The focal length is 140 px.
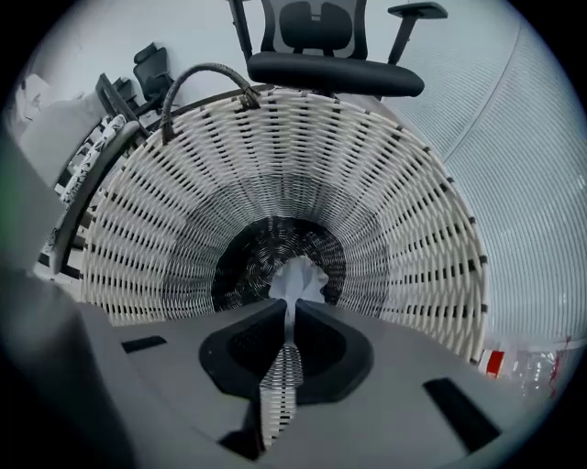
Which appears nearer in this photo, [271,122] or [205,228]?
[271,122]

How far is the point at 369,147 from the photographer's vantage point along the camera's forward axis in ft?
0.52

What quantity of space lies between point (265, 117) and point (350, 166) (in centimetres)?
14.3

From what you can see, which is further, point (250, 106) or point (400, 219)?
point (400, 219)

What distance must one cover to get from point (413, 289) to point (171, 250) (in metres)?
0.37

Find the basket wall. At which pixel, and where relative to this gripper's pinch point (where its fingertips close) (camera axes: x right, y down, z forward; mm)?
(274,157), offset (-24, -177, 107)

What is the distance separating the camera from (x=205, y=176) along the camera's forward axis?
0.19 metres

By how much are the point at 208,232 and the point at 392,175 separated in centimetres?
34.0

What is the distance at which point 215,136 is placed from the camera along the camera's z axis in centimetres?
15.3

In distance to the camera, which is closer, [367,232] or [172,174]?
[172,174]

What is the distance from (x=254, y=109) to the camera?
0.14m

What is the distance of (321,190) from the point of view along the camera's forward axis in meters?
0.27

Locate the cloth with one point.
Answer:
[295, 279]

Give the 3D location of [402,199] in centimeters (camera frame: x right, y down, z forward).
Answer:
(14.9, -4.4, 15.9)

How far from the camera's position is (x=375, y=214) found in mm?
217

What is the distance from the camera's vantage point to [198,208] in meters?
0.22

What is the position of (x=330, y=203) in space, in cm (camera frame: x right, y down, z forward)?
(7.8, -5.7, 27.9)

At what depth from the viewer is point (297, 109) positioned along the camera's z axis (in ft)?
0.48

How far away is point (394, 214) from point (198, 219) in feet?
1.09
